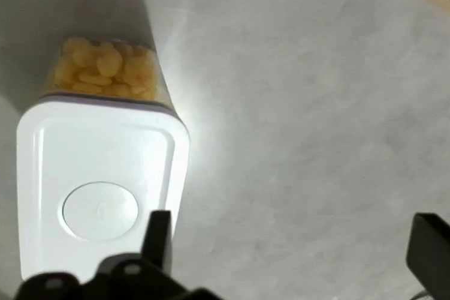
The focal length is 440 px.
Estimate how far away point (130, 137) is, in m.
0.27
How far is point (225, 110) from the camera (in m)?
0.46
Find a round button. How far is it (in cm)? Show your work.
Location: (100, 211)
Endpoints: (62, 211), (137, 211)
Apparent size = 137 − 62 = 75 px
Real size ≈ 4.9 cm
Depth = focal length × real size ÷ apparent size = 440 × 4.9 ÷ 75 = 28.7 cm
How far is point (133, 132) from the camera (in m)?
0.27
